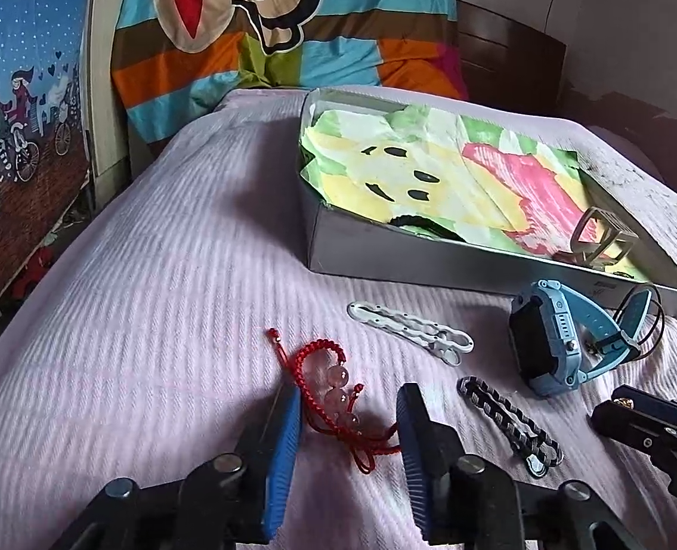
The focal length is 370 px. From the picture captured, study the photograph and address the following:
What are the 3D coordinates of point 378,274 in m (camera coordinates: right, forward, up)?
(0.019, 0.175, 0.000)

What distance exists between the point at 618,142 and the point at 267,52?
1292mm

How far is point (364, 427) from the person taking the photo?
0.112 meters

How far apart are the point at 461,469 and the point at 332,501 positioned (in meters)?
0.041

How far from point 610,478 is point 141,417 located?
187 millimetres

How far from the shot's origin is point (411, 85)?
1.135 metres

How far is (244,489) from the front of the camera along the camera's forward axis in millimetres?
66

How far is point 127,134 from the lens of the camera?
1140 millimetres

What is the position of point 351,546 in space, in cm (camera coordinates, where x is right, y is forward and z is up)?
(0.3, 7.9, -7.3)

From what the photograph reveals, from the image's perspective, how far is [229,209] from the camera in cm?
17.9

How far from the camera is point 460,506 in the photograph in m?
0.064

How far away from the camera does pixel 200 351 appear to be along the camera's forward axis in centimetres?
11.3

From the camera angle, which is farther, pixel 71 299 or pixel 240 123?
pixel 240 123

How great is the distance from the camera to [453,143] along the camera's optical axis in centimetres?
35.4

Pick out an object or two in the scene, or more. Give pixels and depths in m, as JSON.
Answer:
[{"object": "pink bedspread", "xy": [153, 328], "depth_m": 0.114}]

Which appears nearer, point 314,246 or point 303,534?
point 303,534

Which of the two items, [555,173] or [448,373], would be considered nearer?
[448,373]

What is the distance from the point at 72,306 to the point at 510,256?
19.6 cm
